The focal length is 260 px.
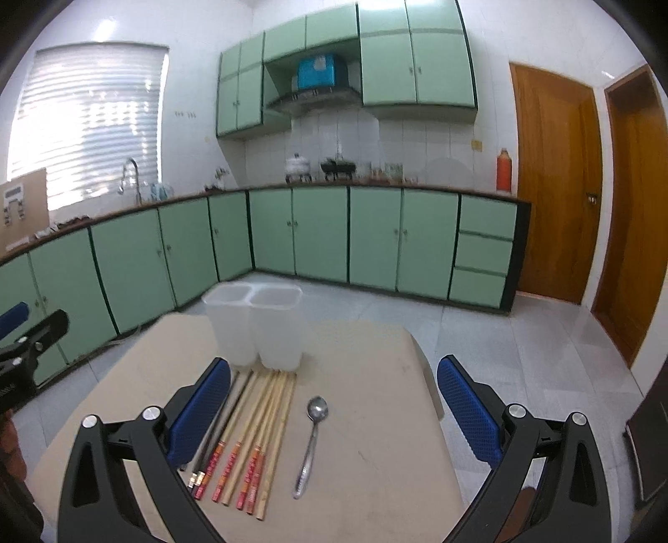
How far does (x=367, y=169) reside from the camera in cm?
166.5

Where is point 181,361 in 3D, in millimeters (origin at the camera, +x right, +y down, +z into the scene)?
(-278, 140, 393)

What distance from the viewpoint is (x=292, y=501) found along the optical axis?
19.0 centimetres

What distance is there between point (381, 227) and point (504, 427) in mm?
1676

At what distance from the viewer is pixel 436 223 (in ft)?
4.874

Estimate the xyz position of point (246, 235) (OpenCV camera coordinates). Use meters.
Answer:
(-0.774, -0.434, 2.153)

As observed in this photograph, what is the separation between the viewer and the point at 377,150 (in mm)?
1970

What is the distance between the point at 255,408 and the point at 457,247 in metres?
1.520

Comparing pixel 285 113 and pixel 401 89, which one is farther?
pixel 285 113

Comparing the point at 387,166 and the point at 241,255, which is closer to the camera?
the point at 387,166

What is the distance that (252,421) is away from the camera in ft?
0.957

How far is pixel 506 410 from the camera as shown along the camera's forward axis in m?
0.064

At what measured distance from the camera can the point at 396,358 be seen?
16.44 inches

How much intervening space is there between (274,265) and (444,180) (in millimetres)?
1611

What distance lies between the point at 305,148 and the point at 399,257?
146.3 cm

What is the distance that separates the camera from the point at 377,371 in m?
0.388

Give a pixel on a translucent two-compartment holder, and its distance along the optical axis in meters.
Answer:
[255,326], 0.367 meters

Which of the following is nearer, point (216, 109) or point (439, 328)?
point (439, 328)
